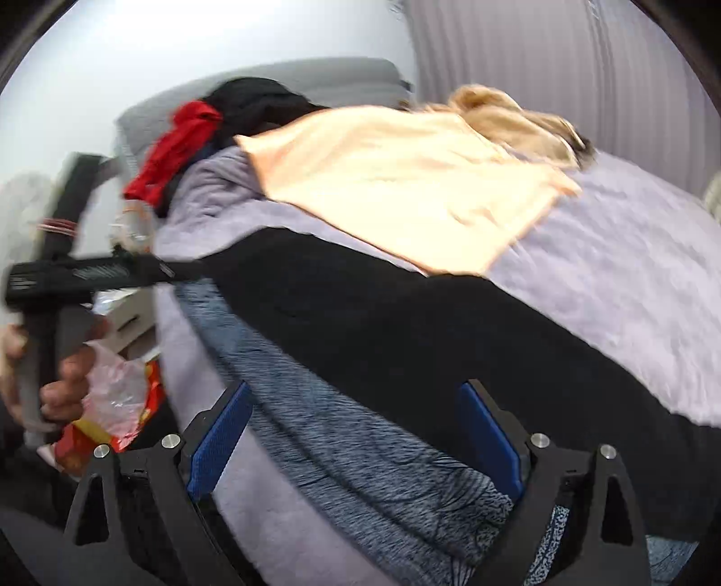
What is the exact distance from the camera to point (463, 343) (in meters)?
0.189

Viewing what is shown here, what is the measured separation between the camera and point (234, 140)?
628 millimetres

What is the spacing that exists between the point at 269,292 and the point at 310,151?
463 mm

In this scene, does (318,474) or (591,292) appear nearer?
(318,474)

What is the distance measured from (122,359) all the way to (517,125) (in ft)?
4.773

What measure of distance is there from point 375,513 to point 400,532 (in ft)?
0.060

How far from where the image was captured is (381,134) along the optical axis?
58.8 cm

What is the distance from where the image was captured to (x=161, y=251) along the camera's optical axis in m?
0.463

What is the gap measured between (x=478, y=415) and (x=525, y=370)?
0.103m

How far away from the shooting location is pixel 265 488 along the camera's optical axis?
14.5 centimetres

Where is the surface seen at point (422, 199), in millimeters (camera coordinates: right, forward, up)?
(117, 433, 183)

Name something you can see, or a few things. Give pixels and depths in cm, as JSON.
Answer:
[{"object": "flat peach cloth", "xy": [397, 180], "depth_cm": 51.1}, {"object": "long black pants", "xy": [383, 334], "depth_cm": 21.0}, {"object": "crumpled red garment", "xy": [180, 144], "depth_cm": 57.4}]

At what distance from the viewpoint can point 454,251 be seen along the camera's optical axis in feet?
1.008

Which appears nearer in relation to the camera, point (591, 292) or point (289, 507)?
point (289, 507)

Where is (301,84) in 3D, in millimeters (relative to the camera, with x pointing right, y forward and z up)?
(-249, 981, 1066)

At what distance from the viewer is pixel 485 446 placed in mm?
79

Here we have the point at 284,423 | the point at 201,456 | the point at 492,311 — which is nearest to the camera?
the point at 201,456

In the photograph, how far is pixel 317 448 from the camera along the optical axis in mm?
154
